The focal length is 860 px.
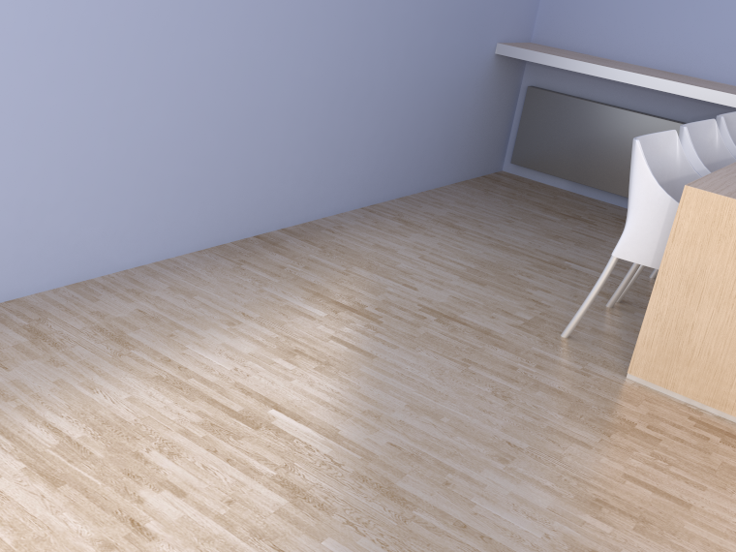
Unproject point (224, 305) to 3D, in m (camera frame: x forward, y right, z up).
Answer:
(3.12, -0.53, -0.11)

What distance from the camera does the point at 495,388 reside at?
2853 mm

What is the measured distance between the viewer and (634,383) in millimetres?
3065

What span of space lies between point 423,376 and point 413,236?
1437 millimetres

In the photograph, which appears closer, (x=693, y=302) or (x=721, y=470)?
(x=721, y=470)

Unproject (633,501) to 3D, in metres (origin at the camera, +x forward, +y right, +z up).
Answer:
(2.37, 0.73, -0.62)

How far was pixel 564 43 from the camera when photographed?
17.6 ft

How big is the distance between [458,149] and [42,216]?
2876mm

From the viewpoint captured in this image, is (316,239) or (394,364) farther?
(316,239)

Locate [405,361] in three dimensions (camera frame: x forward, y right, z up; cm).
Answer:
(293, 13, -29)

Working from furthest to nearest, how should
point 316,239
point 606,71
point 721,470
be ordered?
point 606,71, point 316,239, point 721,470

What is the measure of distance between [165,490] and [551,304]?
2054 millimetres

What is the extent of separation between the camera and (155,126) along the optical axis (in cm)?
316

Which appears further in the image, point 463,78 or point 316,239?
point 463,78

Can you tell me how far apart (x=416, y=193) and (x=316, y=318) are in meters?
1.96

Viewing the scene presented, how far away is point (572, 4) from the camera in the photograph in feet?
17.3

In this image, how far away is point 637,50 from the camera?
201 inches

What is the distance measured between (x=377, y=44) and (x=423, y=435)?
2263mm

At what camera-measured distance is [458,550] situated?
2.05m

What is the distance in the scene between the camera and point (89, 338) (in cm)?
273

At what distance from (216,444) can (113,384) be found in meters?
0.41

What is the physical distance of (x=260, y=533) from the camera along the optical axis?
199 cm

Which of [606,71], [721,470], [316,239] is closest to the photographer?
[721,470]
